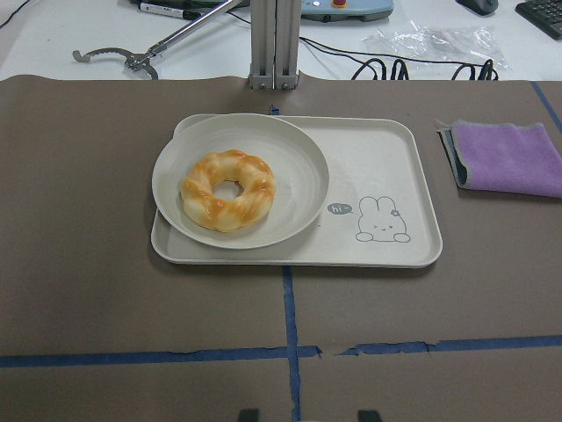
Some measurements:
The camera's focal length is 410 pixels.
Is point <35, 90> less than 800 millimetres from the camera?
Yes.

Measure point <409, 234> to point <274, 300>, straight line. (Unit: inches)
6.7 inches.

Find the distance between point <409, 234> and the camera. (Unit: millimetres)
453 millimetres.

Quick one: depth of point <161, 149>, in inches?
20.3 inches.

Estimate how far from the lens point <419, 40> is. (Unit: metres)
0.883 metres.

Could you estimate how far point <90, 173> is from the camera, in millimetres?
488 millimetres.

